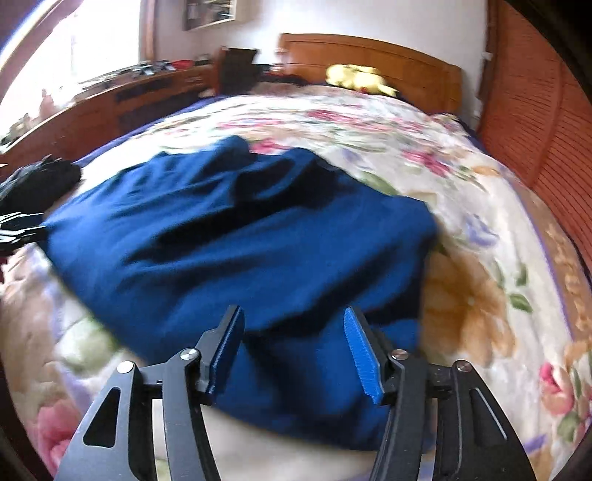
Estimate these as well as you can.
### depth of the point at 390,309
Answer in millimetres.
approx. 159 mm

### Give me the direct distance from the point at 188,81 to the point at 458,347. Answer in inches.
approx. 72.2 in

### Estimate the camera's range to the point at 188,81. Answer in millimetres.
approx. 1166 mm

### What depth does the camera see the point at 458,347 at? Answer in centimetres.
approx. 15.3 cm

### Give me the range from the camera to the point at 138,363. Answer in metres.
approx. 0.128 m

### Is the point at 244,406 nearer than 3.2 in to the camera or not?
no

